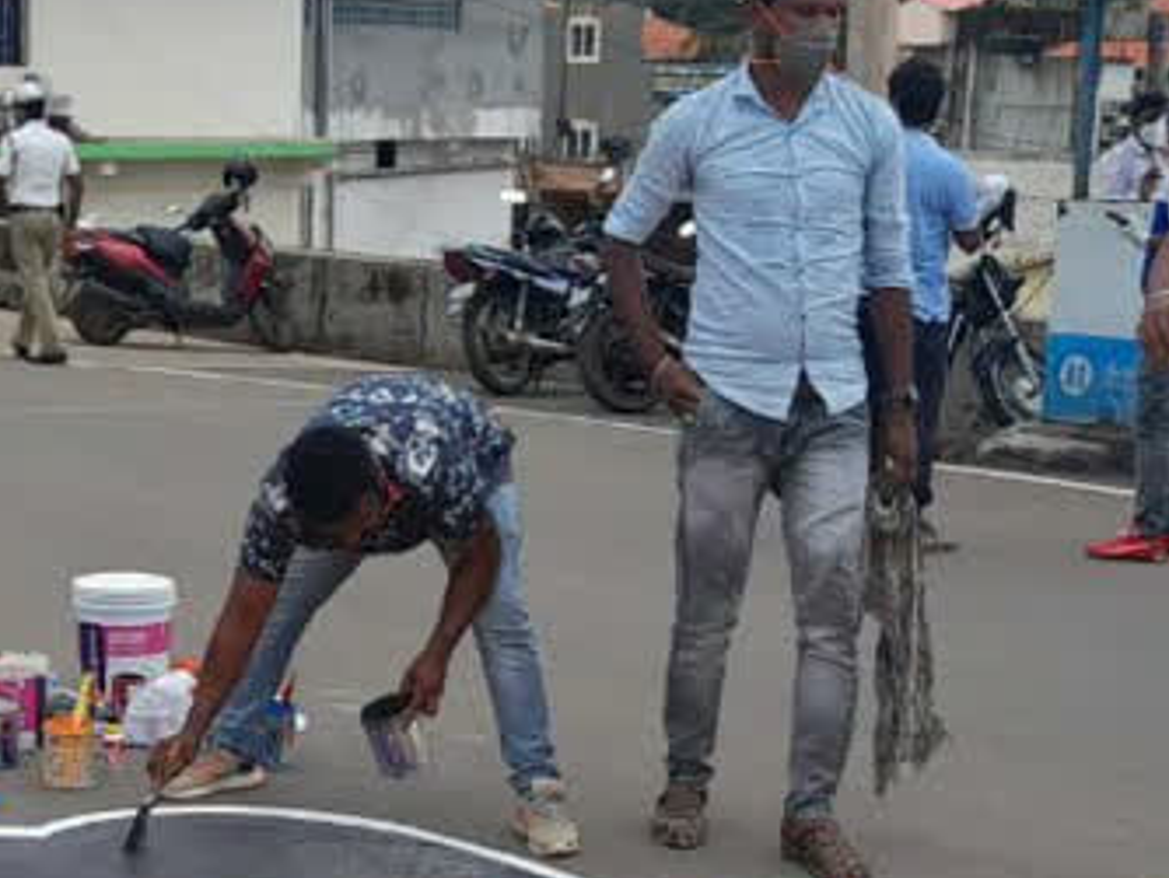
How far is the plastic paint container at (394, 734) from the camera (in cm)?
607.2
